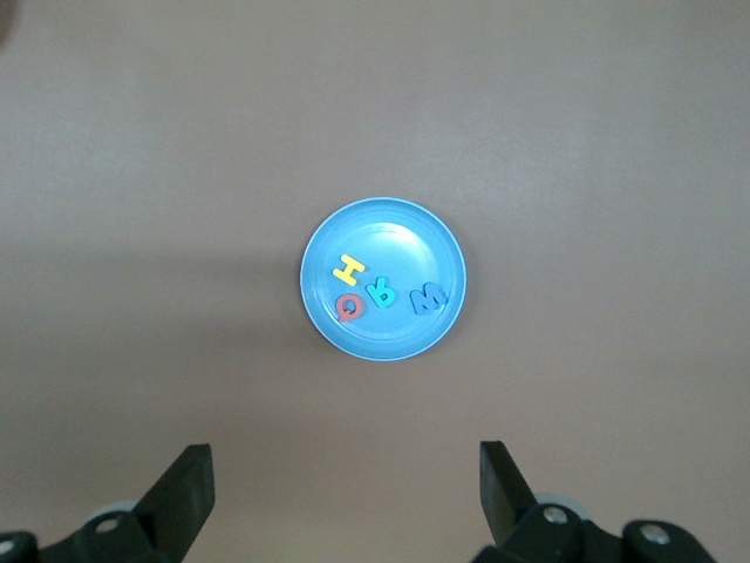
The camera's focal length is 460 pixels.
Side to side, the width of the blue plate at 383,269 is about 20cm.
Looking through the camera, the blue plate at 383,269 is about 56cm away.
